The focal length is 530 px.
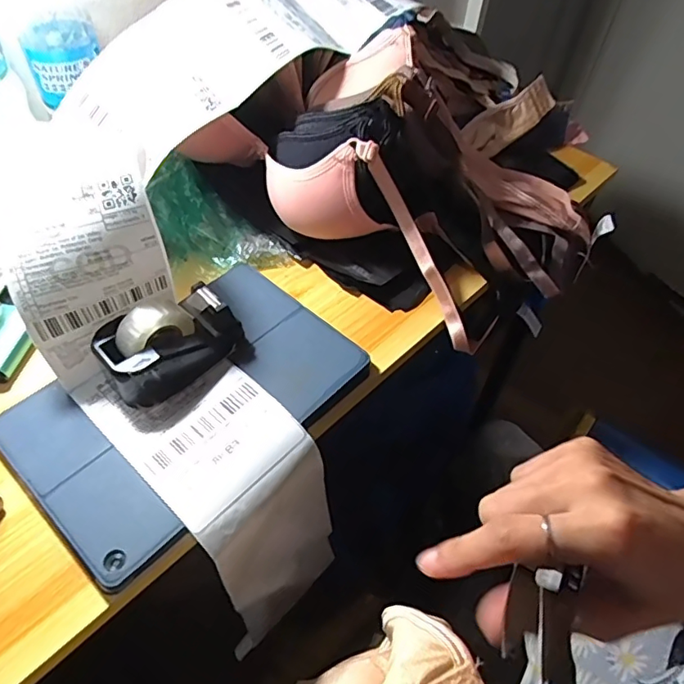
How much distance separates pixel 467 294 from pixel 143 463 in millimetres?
311

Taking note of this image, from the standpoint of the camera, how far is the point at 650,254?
138.6 centimetres

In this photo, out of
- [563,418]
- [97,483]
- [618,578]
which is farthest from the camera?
[563,418]

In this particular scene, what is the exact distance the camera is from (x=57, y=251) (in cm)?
34.0

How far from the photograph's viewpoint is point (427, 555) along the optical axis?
23.5cm

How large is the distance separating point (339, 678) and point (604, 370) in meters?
1.354

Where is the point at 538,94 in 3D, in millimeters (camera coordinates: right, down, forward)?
(225, -283, 601)

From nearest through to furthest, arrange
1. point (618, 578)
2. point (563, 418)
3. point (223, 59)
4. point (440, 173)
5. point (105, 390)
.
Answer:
point (618, 578) → point (105, 390) → point (223, 59) → point (440, 173) → point (563, 418)

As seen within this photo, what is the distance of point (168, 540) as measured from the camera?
1.082 feet

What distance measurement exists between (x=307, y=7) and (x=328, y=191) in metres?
0.213

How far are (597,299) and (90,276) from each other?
55.27 inches

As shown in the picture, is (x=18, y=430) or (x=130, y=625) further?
(x=130, y=625)

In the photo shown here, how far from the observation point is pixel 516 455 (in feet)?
2.054

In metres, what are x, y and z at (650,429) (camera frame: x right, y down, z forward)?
(0.862, 0.243, 1.466)

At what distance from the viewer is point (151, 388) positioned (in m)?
0.370

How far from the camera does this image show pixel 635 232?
1367 millimetres

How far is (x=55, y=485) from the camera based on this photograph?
34.3 centimetres

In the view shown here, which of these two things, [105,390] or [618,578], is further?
[105,390]

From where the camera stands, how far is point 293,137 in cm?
45.5

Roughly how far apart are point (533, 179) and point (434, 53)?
6.52 inches

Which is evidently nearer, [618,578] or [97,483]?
[618,578]

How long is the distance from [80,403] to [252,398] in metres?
0.125

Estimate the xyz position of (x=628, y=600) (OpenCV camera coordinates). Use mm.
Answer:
(115, 104, 210)
